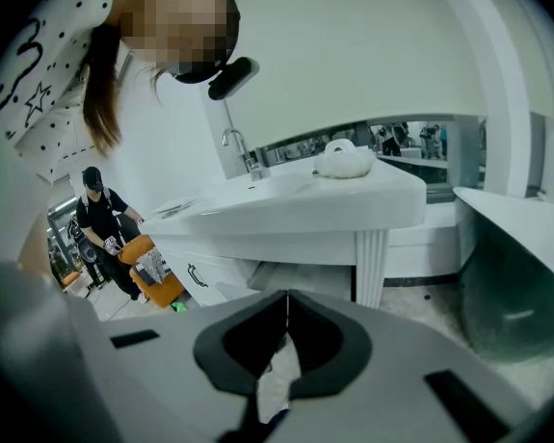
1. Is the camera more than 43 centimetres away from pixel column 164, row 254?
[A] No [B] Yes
[B] Yes
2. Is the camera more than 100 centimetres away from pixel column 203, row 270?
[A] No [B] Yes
[A] No
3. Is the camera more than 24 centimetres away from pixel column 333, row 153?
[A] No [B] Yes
[B] Yes
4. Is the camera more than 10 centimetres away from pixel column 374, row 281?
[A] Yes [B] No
[A] Yes
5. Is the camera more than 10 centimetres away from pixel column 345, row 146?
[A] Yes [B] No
[A] Yes
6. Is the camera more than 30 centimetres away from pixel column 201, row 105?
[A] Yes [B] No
[A] Yes
